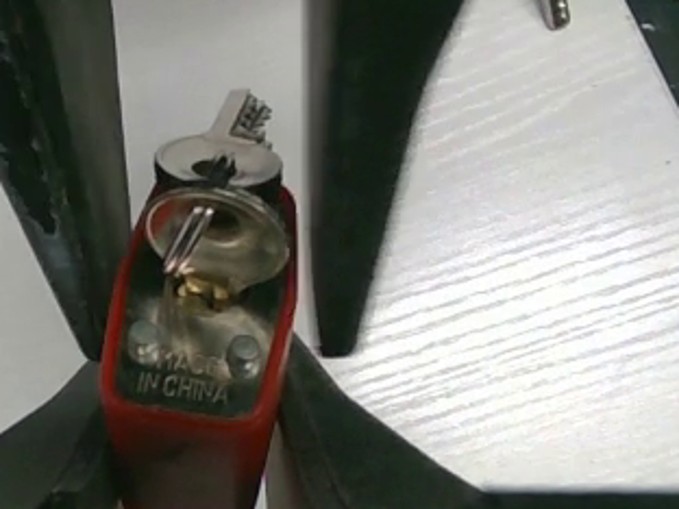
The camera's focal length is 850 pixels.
Question: What's the z-distance of point x=183, y=488 from the camera? I need it in centimeters.
Answer: Roughly 9.8 cm from the viewpoint.

Question: Which one is more in the foreground, point x=159, y=503 or point x=486, y=351?
Answer: Pretty sure it's point x=159, y=503.

Question: Which lies at a shorter distance from the camera: point x=151, y=451 or point x=677, y=475?
Answer: Point x=151, y=451, I think.

Question: How much distance separates the camera from point x=673, y=423? I need it in centimeters.
Answer: I'd estimate 24.2 cm.

Question: What's the range from the camera to point x=79, y=442? I need it in centimeters.
Answer: Roughly 8.8 cm.

